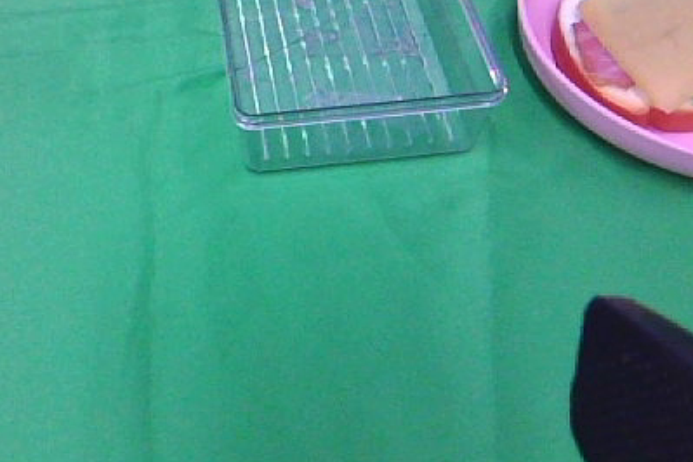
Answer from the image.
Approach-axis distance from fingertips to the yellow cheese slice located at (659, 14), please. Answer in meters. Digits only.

0.330

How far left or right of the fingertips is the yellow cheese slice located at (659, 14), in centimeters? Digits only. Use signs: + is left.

-22.2

